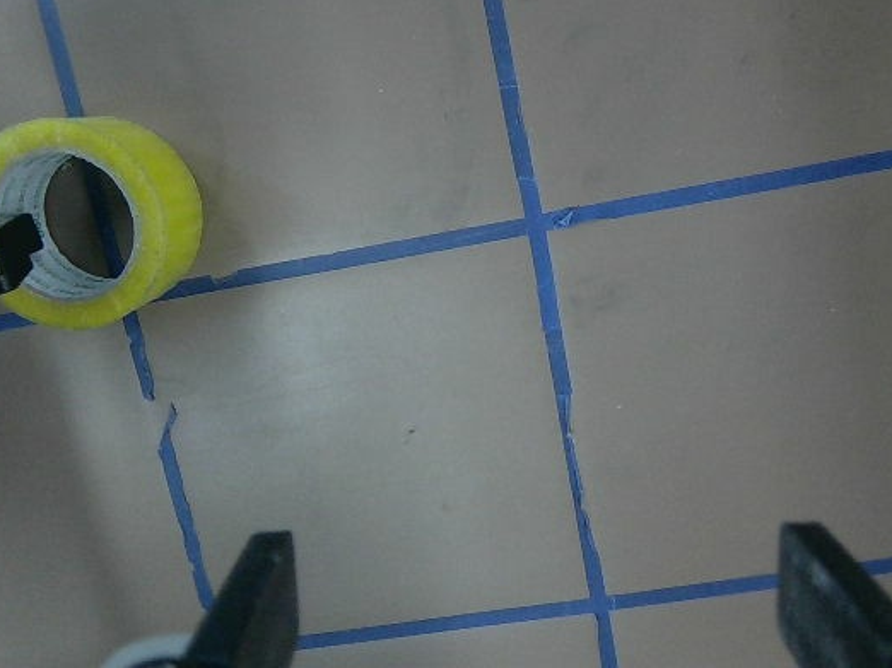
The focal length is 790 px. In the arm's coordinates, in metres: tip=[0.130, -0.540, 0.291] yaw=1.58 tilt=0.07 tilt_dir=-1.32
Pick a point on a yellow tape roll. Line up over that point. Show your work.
Yellow tape roll: at (12, 171)
Spot straight below the gripper: (532, 292)
Gap right in the image ≈ -0.272 m
Gap up in the image ≈ 0.075 m
Image right, in the arm's axes = (cos(yaw), sin(yaw)) = (cos(1.58), sin(1.58)) = (-0.009, 1.000)
Image up, in the arm's axes = (-sin(yaw), cos(yaw)) = (-1.000, -0.009)
Move = gap right · image right + gap up · image up = -0.272 · (-0.009, 1.000) + 0.075 · (-1.000, -0.009) = (-0.073, -0.273) m
Goal = tip + move = (0.130, -0.540) + (-0.073, -0.273) = (0.057, -0.813) m
Length of the move = √((-0.073)² + (-0.273)²) = 0.283 m
Lined up before the move (within 0.02 m)? 0.283 ≥ 0.02, so no
